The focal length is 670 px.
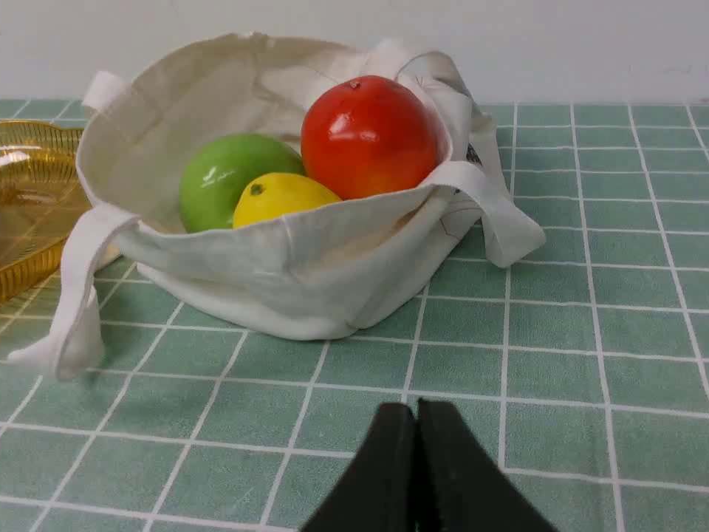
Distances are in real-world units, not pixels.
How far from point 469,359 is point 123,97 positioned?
0.793ft

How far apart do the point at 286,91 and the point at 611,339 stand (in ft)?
0.860

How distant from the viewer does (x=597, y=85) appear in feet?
1.924

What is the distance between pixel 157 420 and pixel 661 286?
292 mm

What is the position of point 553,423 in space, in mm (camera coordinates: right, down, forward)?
(95, 75, 316)

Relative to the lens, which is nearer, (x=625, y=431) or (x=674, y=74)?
(x=625, y=431)

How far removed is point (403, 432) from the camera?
0.342ft

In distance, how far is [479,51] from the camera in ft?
1.914

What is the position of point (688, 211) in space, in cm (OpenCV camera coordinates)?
(22.9, -3.7, 45.3)

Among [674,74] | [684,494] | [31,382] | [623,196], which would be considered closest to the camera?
[684,494]

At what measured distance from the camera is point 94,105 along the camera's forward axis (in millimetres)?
376

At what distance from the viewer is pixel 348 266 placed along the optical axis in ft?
1.057

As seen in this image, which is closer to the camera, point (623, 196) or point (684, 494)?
point (684, 494)

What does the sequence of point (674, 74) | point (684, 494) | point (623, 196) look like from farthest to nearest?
point (674, 74) → point (623, 196) → point (684, 494)

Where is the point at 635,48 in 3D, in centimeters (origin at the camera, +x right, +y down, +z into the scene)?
(23.7, -18.4, 56.0)

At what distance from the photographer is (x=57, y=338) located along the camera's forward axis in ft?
1.017

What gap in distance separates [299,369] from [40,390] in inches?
5.09

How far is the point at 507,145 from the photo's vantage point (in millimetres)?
535

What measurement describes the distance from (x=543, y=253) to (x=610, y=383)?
11.1 centimetres

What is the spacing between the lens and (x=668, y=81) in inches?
22.63

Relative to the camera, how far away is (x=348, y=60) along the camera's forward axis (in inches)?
17.51

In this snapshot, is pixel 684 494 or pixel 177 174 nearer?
pixel 684 494

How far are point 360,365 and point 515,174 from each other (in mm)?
224
